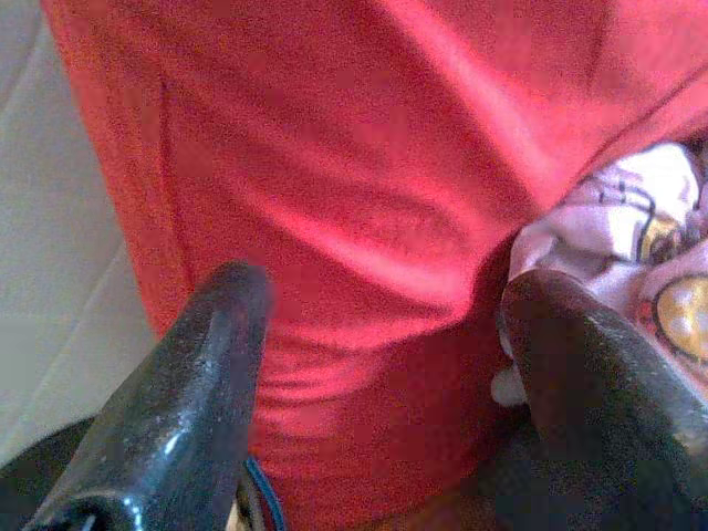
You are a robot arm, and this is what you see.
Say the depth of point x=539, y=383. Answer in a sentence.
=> Seen from the camera, point x=539, y=383 lies at a depth of 87 mm.
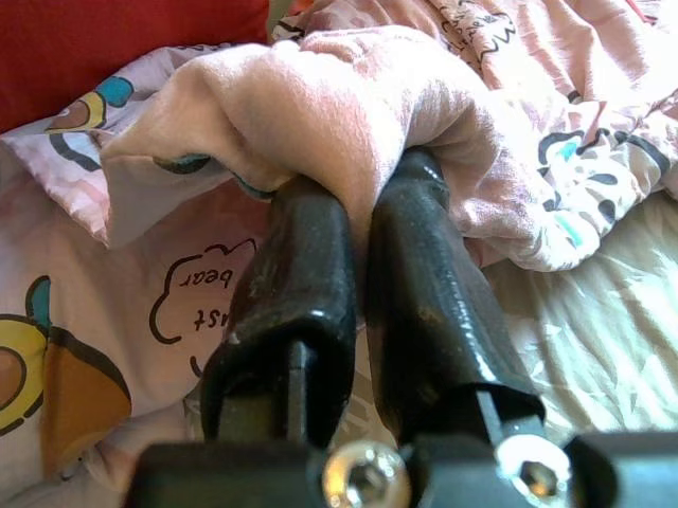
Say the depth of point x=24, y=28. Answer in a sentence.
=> Seen from the camera, point x=24, y=28 lies at a depth of 337 mm.
